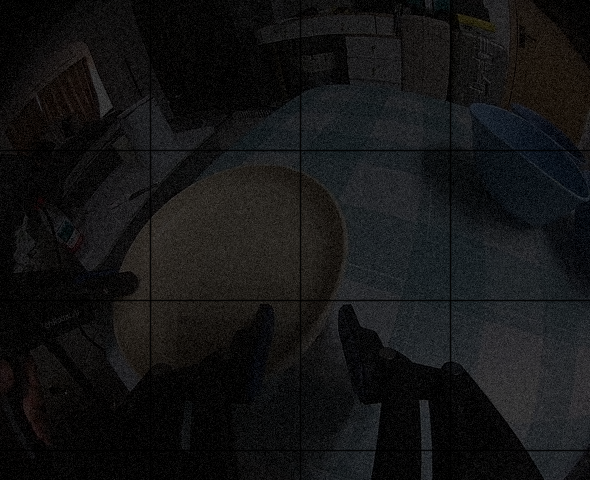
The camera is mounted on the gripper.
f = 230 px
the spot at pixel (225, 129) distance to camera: 144.8 cm
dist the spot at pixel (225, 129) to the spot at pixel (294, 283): 172.7 cm
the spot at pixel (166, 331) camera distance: 14.4 cm
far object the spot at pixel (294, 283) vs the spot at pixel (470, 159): the spot at pixel (470, 159)
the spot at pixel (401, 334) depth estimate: 13.4 cm
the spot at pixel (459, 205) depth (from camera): 18.7 cm
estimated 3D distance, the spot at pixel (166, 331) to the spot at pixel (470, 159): 39.4 cm
